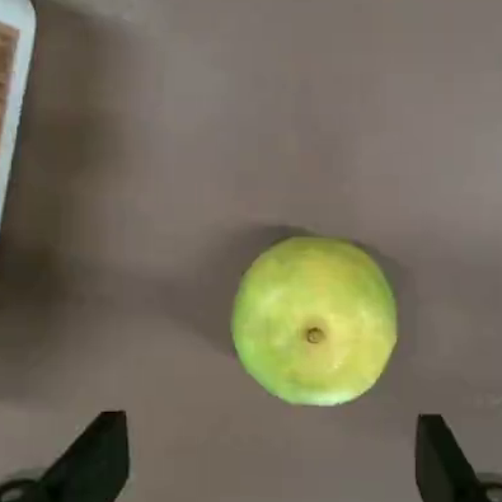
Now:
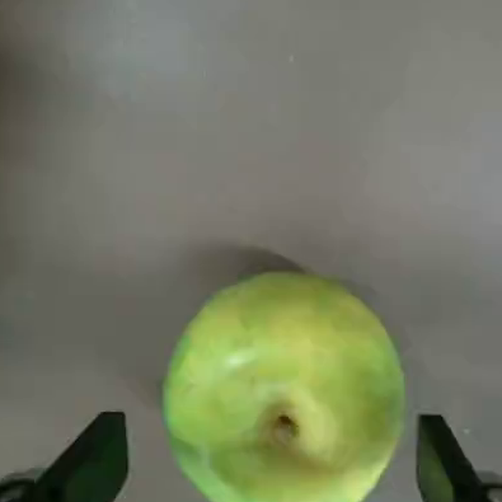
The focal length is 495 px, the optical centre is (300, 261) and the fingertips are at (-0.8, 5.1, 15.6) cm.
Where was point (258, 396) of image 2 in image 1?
[295, 314]
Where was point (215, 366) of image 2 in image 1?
[264, 296]
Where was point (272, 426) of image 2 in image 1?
[307, 333]
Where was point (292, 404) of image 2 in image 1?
[319, 319]
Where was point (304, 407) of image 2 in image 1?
[327, 320]
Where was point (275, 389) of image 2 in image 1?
[306, 310]
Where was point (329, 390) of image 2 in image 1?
[343, 308]
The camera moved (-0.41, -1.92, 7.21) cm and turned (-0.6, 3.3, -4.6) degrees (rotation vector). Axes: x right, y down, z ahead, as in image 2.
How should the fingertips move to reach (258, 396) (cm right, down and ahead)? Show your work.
Match in image 1: (295, 314)
Lens distortion: small
Without the rotation = (295, 314) rotated by (0.6, -3.3, 4.6) degrees = (262, 307)
Parallax in y = 307 - 396 = -89 px
Pixels from centre = 307 - 261 = 46 px
Depth = (focal length * move down - pixels from centre * move ahead) / parallax = (495 * (-1.92) - 46 * 7.21) / (-89) = (-950.4 - 331.66) / (-89) = -1282.06 / (-89) = 14.4 cm
Right of the camera = (x - centre x) * depth / focal length = (258 - 300) * 14.4 / 495 = -1.2 cm
Down from the camera = (y - centre y) * depth / focal length = (396 - 261) * 14.4 / 495 = 3.9 cm
Offset = (right, down, depth) - fingertips = (-1.2, 3.9, 14.4) - (-0.8, 5.1, 15.6) = (-0.4, -1.2, -1.2) cm
If I closed now, would that point be between the fingertips? maybe
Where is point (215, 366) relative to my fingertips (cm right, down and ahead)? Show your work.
Match in image 1: (264, 296)
Lens distortion: small
Without the rotation = (264, 296) rotated by (0.6, -3.3, 4.6) degrees = (233, 287)
Parallax in y = 287 - 366 = -79 px
Pixels from centre = 287 - 261 = 26 px
Depth = (focal length * move down - pixels from centre * move ahead) / parallax = (495 * (-1.92) - 26 * 7.21) / (-79) = (-950.4 - 187.46) / (-79) = -1137.86 / (-79) = 14.4 cm
Right of the camera = (x - centre x) * depth / focal length = (215 - 300) * 14.4 / 495 = -2.5 cm
Down from the camera = (y - centre y) * depth / focal length = (366 - 261) * 14.4 / 495 = 3.1 cm
Offset = (right, down, depth) - fingertips = (-2.5, 3.1, 14.4) - (-0.8, 5.1, 15.6) = (-1.7, -2.0, -1.2) cm
If I closed now, would that point be between the fingertips? no
